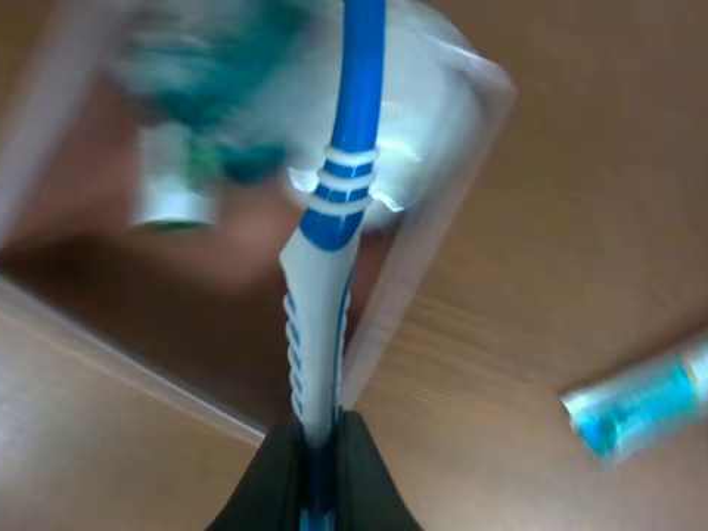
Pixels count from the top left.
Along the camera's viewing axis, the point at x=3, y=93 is 31.9 cm out.
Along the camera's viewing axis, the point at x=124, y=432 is 29.6 cm out.
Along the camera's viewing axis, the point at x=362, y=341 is 29.9 cm out.
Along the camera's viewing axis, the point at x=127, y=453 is 29.5 cm out.
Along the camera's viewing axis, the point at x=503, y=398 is 29.5 cm out.
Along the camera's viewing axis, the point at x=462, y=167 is 30.8 cm out.
